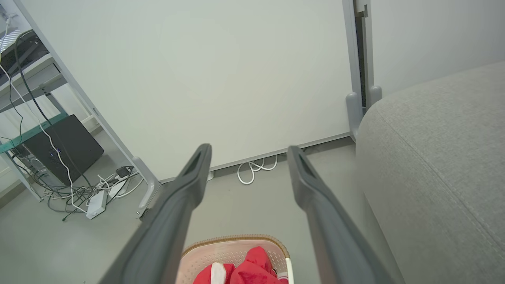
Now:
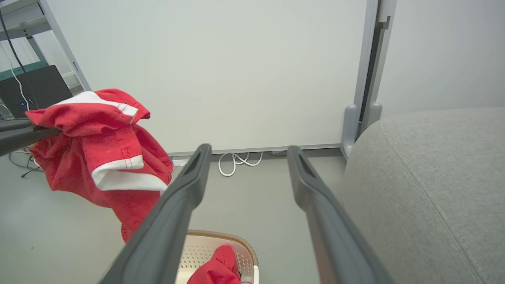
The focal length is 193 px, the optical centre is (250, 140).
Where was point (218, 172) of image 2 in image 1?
[239, 182]
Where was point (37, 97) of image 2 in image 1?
[65, 146]
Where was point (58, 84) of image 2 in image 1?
[80, 130]
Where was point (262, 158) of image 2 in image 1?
[277, 161]
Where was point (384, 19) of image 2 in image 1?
[362, 8]
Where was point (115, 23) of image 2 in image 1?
[123, 67]
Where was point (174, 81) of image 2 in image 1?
[183, 107]
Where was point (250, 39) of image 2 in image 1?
[242, 55]
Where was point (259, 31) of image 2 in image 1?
[249, 46]
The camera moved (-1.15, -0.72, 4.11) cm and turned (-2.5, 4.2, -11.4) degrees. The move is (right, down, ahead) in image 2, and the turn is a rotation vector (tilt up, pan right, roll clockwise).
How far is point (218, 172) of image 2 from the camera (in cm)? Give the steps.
Match in image 1: (239, 182)
Lens distortion: small
Without the rotation = (239, 182) rotated by (2.5, -4.2, 11.4) degrees = (218, 169)
Disparity in y = 169 − 172 = -3 px, too small to triangulate
Depth ≈ 83.5 cm
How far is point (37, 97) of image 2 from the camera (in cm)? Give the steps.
Match in image 1: (65, 146)
Lens distortion: too large to triangulate
Depth ≈ 145.0 cm
